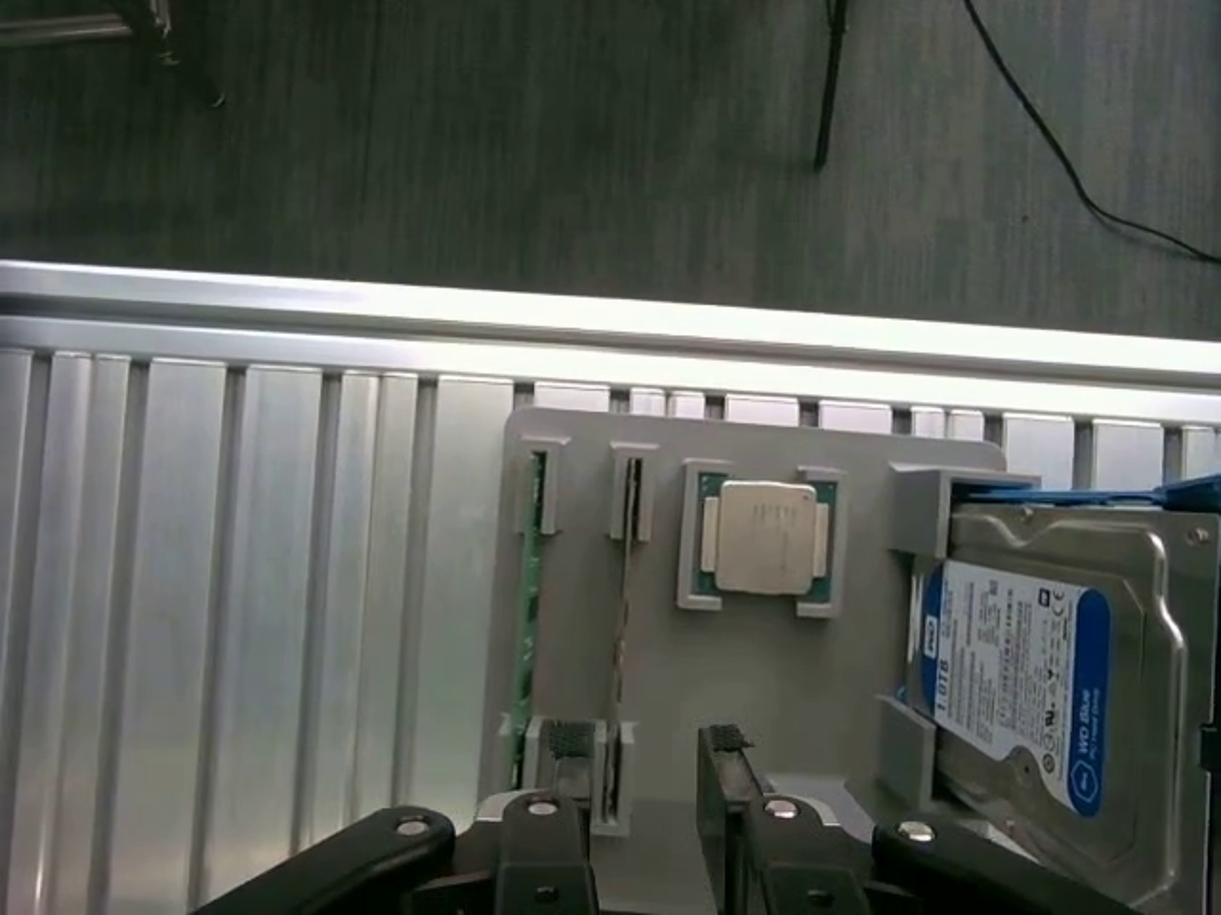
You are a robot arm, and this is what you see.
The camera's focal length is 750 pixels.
If you swept your gaze across the photo from one side edge to the other, which edge, right or left, should you start from to reach the hard drive as early as possible?
[A] left [B] right

B

To wedge a folded napkin into the gap between the hard drive and the square silver processor chip at pixel (765,519), which side of the hard drive should it go against, from the camera's view: right or left?
[A] right [B] left

B

